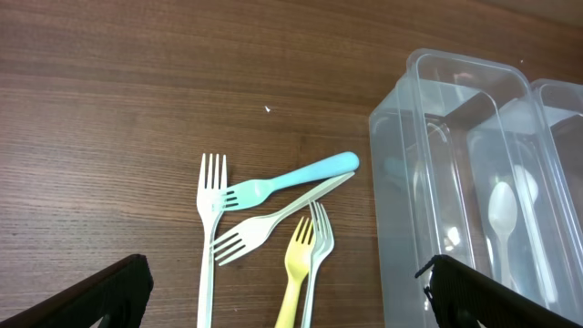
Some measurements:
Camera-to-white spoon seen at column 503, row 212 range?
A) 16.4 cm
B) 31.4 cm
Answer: B) 31.4 cm
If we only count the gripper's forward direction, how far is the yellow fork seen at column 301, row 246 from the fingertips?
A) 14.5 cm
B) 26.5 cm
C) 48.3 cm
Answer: A) 14.5 cm
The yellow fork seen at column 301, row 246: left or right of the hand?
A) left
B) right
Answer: B) right
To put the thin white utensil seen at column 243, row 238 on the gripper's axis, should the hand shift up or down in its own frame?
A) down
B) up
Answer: A) down
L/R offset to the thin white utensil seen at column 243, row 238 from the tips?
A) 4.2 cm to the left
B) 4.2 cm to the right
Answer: A) 4.2 cm to the left
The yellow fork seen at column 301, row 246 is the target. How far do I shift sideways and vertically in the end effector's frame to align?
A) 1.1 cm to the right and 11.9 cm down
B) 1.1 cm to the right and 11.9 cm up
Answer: A) 1.1 cm to the right and 11.9 cm down
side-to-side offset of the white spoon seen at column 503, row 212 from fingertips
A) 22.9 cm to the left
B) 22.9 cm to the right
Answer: B) 22.9 cm to the right
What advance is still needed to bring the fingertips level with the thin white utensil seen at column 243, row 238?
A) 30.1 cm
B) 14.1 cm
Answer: B) 14.1 cm
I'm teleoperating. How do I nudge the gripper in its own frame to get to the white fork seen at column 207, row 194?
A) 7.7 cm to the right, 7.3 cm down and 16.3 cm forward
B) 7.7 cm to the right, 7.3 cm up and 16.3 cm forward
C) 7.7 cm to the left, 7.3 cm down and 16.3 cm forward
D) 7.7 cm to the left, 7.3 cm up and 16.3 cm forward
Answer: C) 7.7 cm to the left, 7.3 cm down and 16.3 cm forward
